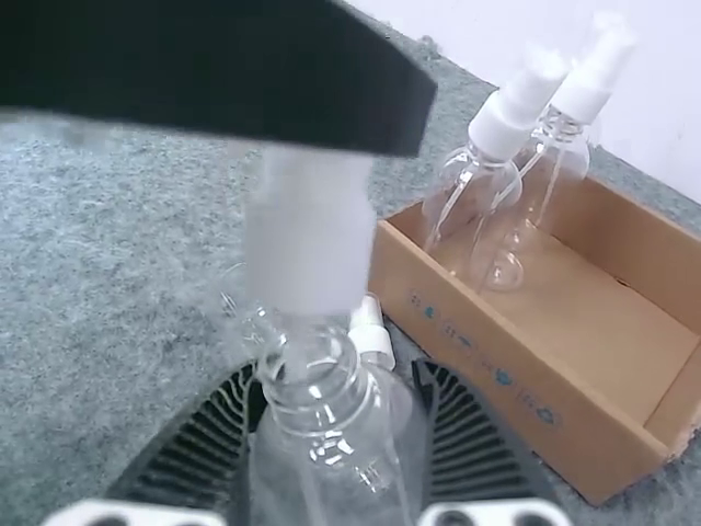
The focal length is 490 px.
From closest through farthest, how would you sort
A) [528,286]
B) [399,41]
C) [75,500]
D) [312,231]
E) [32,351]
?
[312,231] < [75,500] < [32,351] < [528,286] < [399,41]

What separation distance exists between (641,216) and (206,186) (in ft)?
0.898

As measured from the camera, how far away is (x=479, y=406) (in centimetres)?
10.4

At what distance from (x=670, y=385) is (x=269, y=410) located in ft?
0.839

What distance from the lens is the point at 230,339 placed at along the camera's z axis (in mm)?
247

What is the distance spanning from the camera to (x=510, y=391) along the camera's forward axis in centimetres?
21.9

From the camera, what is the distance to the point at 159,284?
0.264m

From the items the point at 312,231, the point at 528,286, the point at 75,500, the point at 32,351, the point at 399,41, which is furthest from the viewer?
the point at 399,41

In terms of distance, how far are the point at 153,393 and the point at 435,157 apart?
0.903 feet

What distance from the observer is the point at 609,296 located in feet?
1.046

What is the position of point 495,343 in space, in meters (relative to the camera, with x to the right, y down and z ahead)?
(0.058, 0.034, 0.213)

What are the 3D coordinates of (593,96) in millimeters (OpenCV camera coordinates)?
(105, -76, 225)

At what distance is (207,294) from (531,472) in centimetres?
21.1

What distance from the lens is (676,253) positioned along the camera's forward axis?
0.295 meters

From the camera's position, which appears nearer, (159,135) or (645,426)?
(645,426)

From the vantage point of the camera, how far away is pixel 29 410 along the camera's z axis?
0.208m

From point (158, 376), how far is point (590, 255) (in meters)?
0.278

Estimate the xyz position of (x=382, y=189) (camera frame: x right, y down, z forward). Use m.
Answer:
(0.015, -0.054, 0.357)

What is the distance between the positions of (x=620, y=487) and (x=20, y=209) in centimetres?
33.6

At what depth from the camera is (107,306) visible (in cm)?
25.0

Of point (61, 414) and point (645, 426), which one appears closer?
point (61, 414)

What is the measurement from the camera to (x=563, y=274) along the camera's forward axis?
1.070 feet

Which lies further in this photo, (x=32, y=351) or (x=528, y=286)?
(x=528, y=286)
